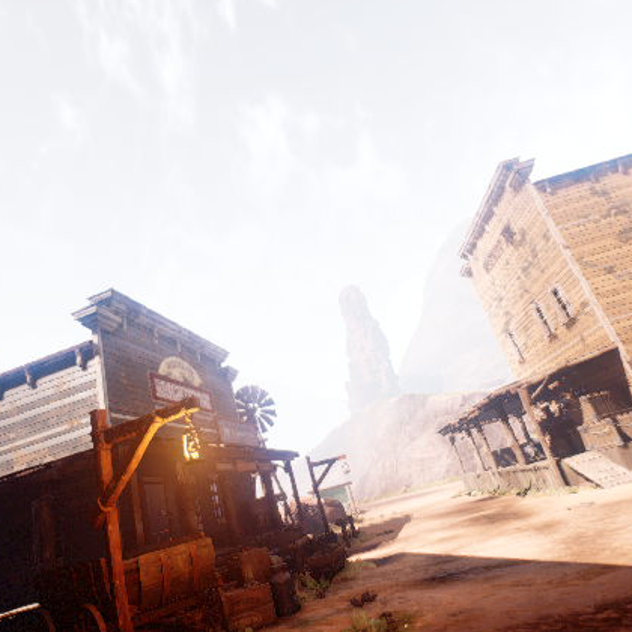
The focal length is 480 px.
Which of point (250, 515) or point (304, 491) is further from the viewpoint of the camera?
point (304, 491)

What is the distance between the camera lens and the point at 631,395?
1845 centimetres

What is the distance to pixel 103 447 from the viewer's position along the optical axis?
5868 mm

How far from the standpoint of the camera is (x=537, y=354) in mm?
24517

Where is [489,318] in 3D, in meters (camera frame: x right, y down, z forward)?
(9.84, 0.11, 29.07)

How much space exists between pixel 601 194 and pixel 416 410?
53709 mm

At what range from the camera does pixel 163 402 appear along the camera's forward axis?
1578 centimetres

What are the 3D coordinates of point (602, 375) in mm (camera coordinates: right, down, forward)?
(10809, 2256, 19782)

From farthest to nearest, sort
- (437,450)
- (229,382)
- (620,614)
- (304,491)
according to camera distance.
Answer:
(304,491)
(437,450)
(229,382)
(620,614)

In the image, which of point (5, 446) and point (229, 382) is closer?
point (5, 446)

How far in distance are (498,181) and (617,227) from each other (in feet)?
16.8

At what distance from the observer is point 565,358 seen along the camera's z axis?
22153mm

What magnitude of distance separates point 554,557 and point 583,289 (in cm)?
1364

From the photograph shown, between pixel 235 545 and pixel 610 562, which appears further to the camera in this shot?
pixel 235 545

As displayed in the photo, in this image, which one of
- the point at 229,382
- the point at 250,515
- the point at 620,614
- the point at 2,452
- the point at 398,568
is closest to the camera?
the point at 620,614

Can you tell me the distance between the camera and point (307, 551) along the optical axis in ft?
49.5

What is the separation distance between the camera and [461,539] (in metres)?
12.2

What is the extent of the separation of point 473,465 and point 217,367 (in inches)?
1706

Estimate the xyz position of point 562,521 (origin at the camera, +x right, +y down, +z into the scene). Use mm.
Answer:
(5290, 4485, 11292)

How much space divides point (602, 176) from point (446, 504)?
1609 centimetres

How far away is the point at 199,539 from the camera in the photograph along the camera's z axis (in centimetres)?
666

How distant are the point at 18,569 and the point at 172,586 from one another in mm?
8681

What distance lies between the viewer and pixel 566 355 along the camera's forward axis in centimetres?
2196
